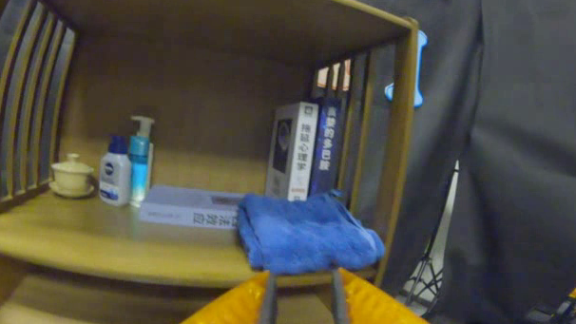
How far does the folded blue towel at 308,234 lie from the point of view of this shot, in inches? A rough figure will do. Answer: ~14 in
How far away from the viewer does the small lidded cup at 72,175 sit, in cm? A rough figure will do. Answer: ~46 cm
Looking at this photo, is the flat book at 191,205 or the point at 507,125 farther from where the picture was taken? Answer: the point at 507,125
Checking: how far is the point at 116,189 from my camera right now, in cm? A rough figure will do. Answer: ~48 cm
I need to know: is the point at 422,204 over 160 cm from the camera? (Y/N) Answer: N
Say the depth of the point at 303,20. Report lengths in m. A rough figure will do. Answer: ~0.41 m
